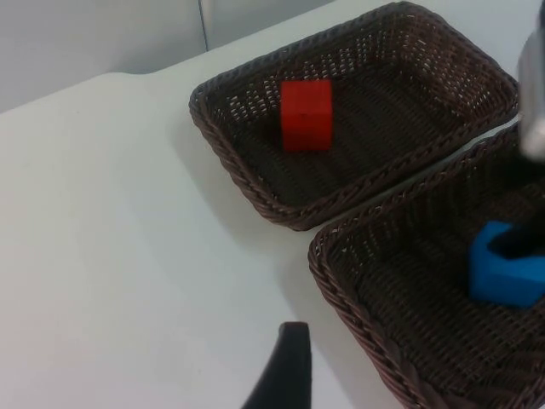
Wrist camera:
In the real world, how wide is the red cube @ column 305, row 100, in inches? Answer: 1.9 in
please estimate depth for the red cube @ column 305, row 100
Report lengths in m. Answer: 0.502 m
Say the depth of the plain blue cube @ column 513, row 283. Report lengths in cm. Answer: 41.5 cm
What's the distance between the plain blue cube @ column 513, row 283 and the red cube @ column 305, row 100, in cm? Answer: 24.4 cm
